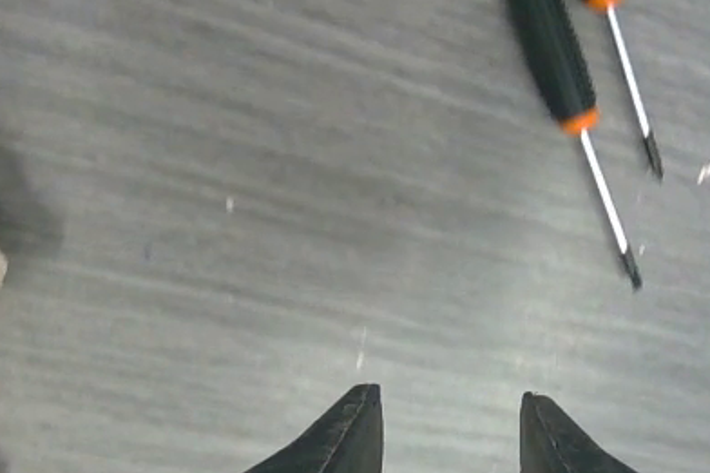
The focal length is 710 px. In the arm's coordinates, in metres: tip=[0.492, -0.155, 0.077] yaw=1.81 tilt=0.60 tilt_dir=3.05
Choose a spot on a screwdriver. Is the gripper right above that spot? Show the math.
Screwdriver: at (544, 29)
Spot straight below the gripper: (407, 319)
Error right in the image ≈ 0.032 m
Error up in the image ≈ 0.077 m
Image right, in the arm's axes = (cos(yaw), sin(yaw)) = (cos(1.81), sin(1.81)) = (-0.237, 0.972)
Image up, in the arm's axes = (-sin(yaw), cos(yaw)) = (-0.972, -0.237)
Move = error right * image right + error up * image up = 0.032 * (-0.237, 0.972) + 0.077 * (-0.972, -0.237) = (-0.082, 0.013) m
Goal = tip + move = (0.492, -0.155) + (-0.082, 0.013) = (0.410, -0.142) m
Distance to move = sqrt((-0.082)^2 + 0.013^2) = 0.083 m
Lined up (within 0.02 m)? 0.083 >= 0.02, so no
